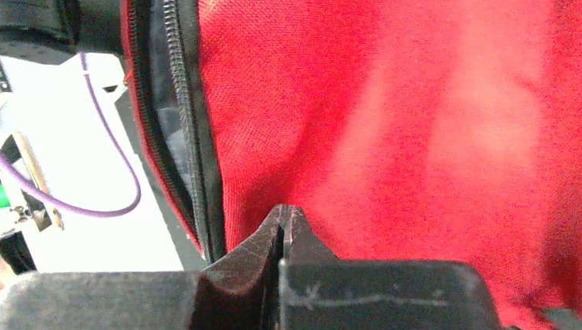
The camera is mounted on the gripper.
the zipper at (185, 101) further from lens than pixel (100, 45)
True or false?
False.
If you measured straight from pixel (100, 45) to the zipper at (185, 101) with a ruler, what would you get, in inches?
Around 9.2 inches, point to point.
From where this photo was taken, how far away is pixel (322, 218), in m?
Depth: 0.182 metres.
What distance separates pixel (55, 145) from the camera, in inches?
About 20.0 inches.
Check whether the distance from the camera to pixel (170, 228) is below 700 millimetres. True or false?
True.
